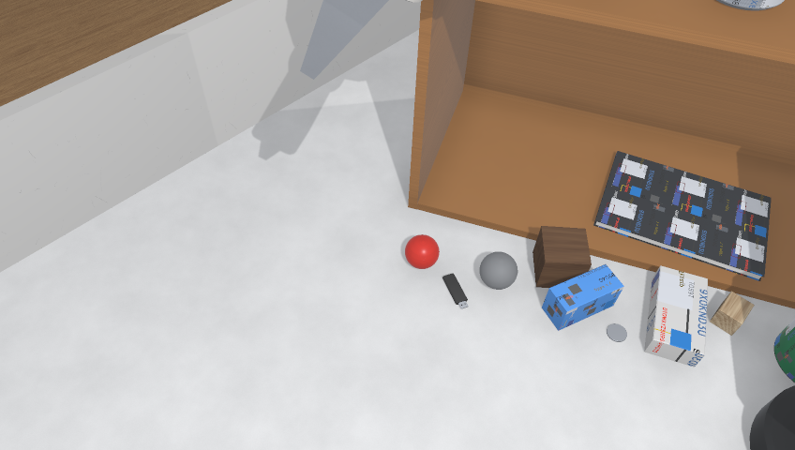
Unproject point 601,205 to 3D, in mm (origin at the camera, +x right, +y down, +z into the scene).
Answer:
(231, -22, 713)

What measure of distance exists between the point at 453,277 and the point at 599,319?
15.5cm

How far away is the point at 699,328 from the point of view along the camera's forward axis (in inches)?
23.96

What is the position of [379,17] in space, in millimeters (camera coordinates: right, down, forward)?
(-28, -313, 948)

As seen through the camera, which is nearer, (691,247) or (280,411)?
(280,411)

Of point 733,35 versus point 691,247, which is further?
point 691,247

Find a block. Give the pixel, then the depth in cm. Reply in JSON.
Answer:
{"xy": [731, 313], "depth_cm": 62.3}

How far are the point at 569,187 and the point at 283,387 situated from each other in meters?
0.397

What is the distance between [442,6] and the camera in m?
0.563

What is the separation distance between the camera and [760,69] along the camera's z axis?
2.291ft

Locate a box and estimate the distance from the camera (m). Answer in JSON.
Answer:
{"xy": [677, 316], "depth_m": 0.616}

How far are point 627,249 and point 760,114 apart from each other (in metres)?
0.241

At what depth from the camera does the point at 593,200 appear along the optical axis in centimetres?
73.0

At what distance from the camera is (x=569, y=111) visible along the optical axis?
2.687 feet

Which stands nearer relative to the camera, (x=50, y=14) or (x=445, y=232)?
(x=445, y=232)

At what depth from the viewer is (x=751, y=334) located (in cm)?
63.7

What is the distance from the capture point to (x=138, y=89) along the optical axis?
713 millimetres

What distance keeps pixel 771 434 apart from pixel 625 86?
419 millimetres

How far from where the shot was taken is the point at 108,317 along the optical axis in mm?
628
